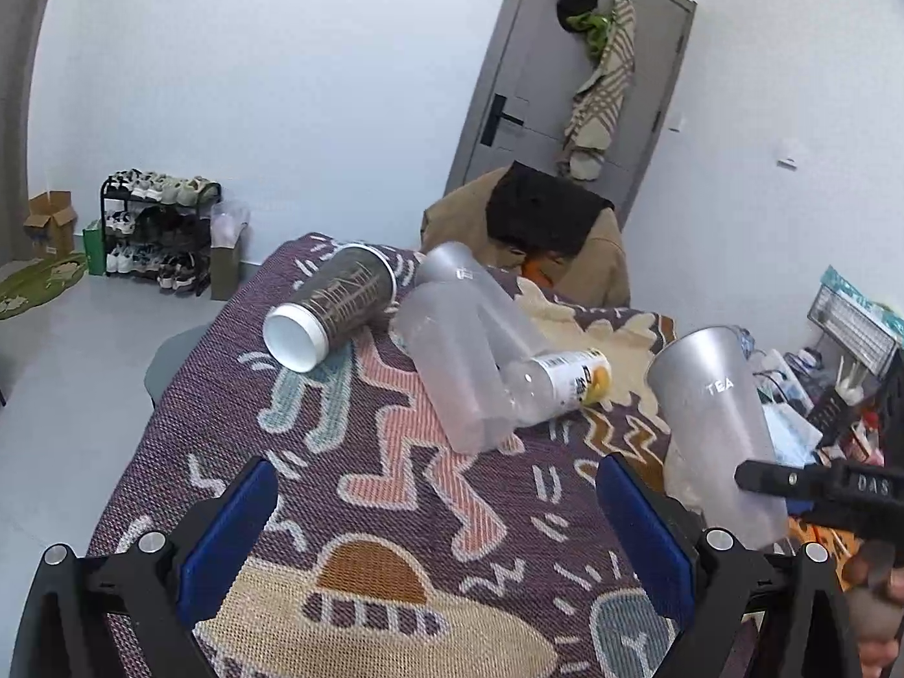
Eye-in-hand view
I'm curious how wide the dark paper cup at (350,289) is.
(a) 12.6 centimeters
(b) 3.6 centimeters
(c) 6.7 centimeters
c

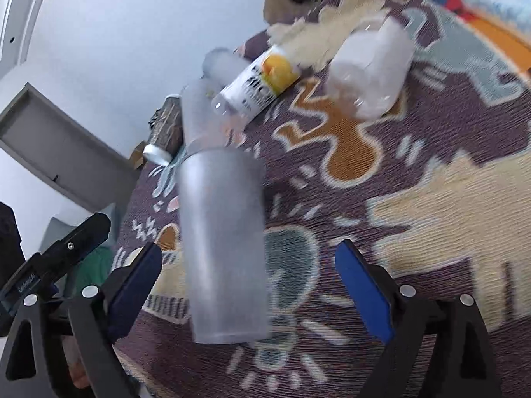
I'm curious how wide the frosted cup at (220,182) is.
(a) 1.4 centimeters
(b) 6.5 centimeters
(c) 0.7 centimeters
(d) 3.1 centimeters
b

